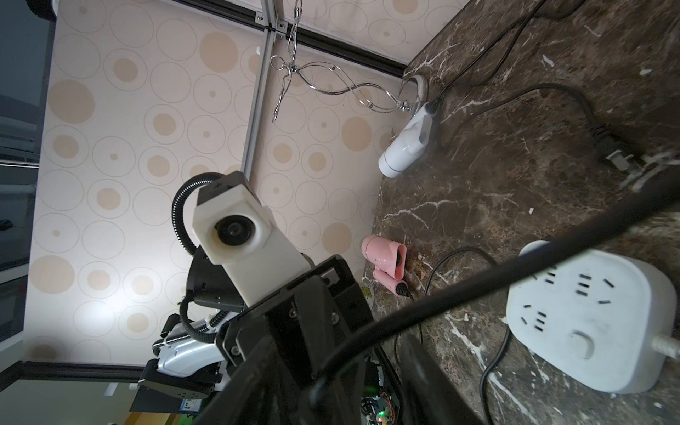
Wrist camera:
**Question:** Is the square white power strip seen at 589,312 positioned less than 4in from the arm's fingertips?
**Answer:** No

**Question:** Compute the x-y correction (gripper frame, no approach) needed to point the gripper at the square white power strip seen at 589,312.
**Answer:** 7.7in to the right and 2.4in down

